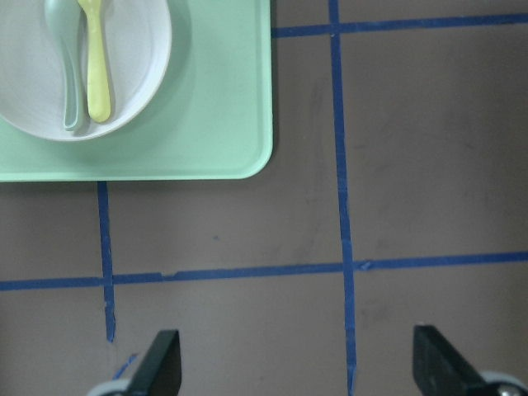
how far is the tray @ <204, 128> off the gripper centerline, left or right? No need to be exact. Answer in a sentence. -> The left-right offset of the tray with respect to the end effector is 8 centimeters to the left.
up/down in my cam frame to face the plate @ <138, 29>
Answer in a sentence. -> In the camera picture, the jaws need to travel toward the plate @ <138, 29> by going up.
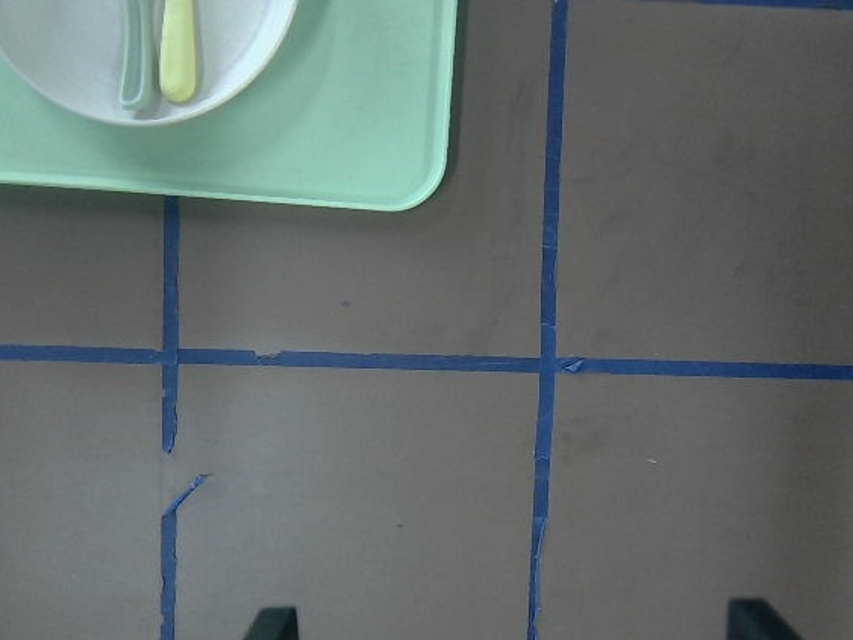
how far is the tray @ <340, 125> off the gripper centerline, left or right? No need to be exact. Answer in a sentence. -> The left-right offset of the tray with respect to the end effector is 9 centimeters to the left.
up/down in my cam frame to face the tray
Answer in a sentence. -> In the camera picture, the jaws need to travel toward the tray by going up.
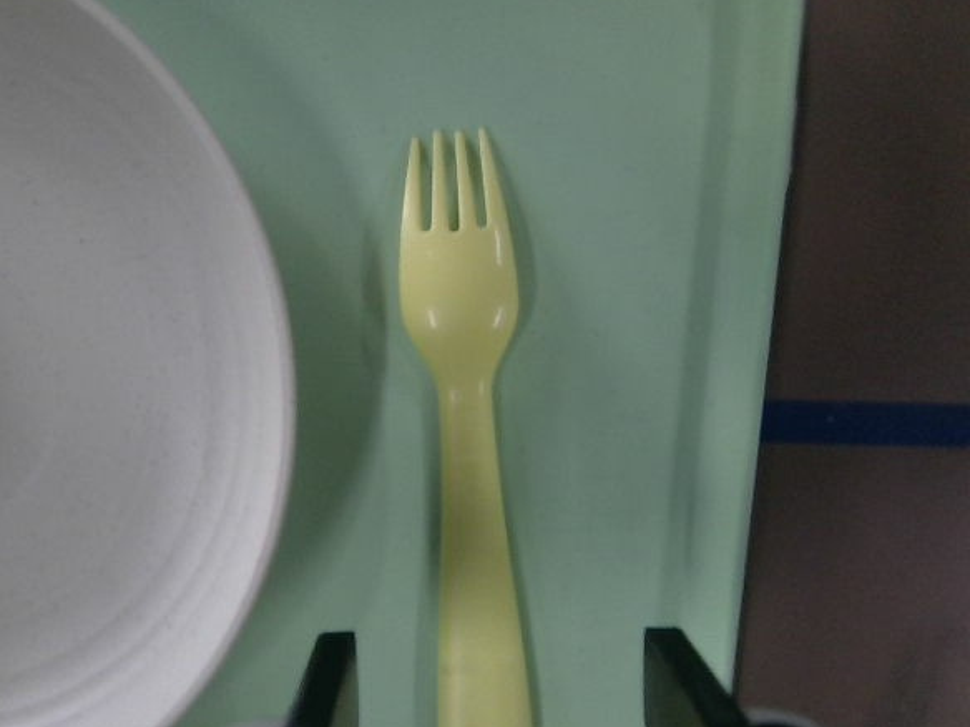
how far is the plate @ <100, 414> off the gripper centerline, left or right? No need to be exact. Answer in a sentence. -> The left-right offset of the plate @ <100, 414> with respect to the end effector is 9 centimeters to the left.
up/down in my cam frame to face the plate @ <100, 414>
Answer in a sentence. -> In the camera picture, the jaws need to travel toward the plate @ <100, 414> by going up.
